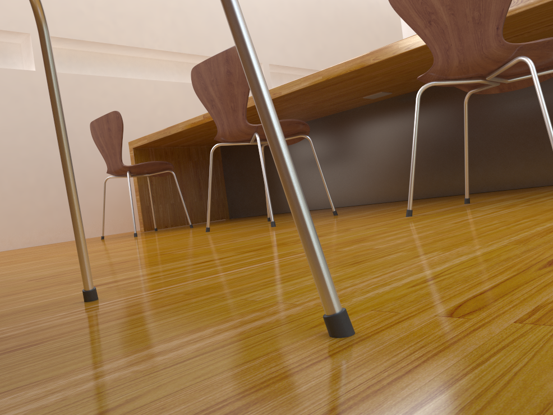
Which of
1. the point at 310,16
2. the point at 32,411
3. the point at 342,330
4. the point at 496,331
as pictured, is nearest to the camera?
the point at 32,411

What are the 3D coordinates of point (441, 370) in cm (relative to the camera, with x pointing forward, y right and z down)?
(25, 8, 8)

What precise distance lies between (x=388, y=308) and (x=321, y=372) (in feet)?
0.44

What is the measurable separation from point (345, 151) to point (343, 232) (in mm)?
1823

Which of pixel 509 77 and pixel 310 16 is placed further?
pixel 310 16

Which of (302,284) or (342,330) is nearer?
(342,330)

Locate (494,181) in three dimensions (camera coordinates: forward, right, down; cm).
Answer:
(233, 102, -12)

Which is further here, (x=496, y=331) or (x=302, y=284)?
(x=302, y=284)

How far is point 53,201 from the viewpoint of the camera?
11.3 feet

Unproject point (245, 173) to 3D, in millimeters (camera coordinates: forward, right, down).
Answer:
(3594, -225, -245)

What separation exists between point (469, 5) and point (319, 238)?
2.30ft

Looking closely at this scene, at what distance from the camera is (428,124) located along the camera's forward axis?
8.32 ft

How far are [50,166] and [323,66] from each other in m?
3.29

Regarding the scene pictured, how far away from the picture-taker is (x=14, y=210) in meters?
3.28

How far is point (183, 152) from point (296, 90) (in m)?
1.56

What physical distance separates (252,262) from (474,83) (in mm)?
1010

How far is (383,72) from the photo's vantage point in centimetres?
205

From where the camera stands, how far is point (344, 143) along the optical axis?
293 centimetres

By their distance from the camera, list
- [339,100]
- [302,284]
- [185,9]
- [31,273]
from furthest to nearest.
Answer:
[185,9] > [339,100] > [31,273] > [302,284]

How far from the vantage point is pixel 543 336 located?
11.1 inches

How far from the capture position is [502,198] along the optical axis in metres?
1.71

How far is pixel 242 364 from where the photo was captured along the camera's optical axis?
30 cm

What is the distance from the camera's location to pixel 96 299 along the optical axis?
0.63m
